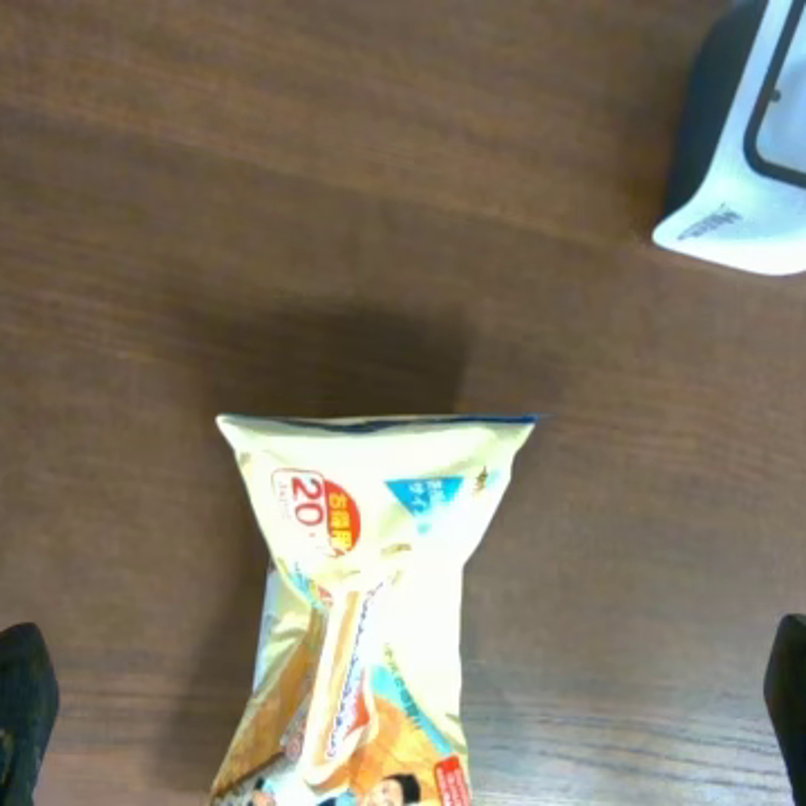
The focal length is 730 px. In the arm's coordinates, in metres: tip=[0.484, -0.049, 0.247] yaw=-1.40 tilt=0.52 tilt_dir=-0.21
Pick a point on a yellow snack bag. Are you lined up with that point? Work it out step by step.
Yellow snack bag: pixel (377, 491)
Spot straight below the gripper: (313, 504)
Gap right in the image ~ 0.025 m
Gap up in the image ~ 0.005 m
Image right, in the arm's axes = (cos(yaw), sin(yaw)) = (cos(-1.40), sin(-1.40)) = (0.170, -0.985)
Image up, in the arm's axes = (-sin(yaw), cos(yaw)) = (0.985, 0.170)
Move = gap right * image right + gap up * image up = 0.025 * (0.170, -0.985) + 0.005 * (0.985, 0.170) = (0.009, -0.024) m
Target = tip + move = (0.484, -0.049) + (0.009, -0.024) = (0.493, -0.073) m
Length of the move = sqrt(0.009**2 + (-0.024)**2) = 0.026 m
Lined up (within 0.02 m)? 0.026 >= 0.02, so no
